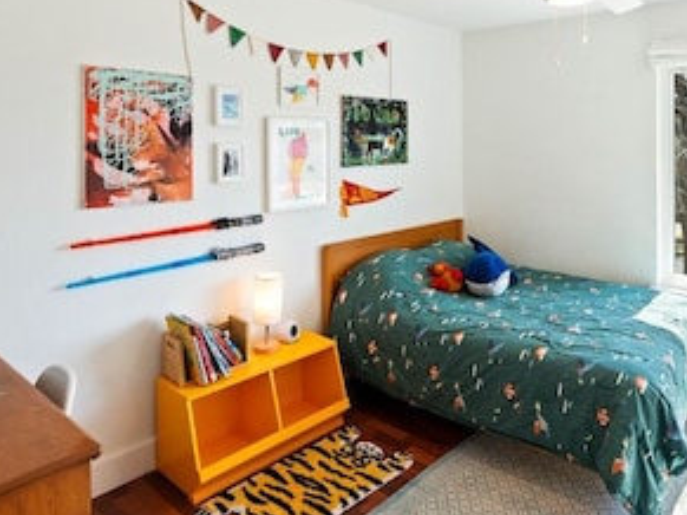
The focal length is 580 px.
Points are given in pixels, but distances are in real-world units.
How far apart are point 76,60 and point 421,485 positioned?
223 centimetres

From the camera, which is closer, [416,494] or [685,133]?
[416,494]

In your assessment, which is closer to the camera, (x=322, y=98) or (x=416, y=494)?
(x=416, y=494)

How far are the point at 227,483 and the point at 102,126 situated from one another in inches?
61.7

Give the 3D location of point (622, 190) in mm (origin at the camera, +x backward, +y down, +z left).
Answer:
(-3312, -415, -1747)

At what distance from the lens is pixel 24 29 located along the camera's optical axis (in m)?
2.34

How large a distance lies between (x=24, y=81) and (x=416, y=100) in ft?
7.20

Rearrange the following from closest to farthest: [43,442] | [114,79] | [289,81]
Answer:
1. [43,442]
2. [114,79]
3. [289,81]

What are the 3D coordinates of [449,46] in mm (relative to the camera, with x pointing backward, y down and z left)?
(-3915, -1529, -774)

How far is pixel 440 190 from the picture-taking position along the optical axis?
4.05 meters

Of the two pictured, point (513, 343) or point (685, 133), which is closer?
point (513, 343)

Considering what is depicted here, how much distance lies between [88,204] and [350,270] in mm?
1427

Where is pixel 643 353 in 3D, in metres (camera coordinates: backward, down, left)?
(-2.33, 0.40, -1.28)

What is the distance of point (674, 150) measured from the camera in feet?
10.3

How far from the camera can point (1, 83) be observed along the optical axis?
233 centimetres

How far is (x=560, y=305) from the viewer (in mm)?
2997

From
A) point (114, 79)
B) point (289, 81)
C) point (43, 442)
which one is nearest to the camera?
point (43, 442)

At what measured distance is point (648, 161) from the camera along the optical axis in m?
3.15

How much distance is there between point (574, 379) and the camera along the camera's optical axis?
2.28m

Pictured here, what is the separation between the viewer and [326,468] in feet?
9.19

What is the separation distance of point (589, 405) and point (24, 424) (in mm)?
1810

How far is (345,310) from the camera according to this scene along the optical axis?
3332 mm

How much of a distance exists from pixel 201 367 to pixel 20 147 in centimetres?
110
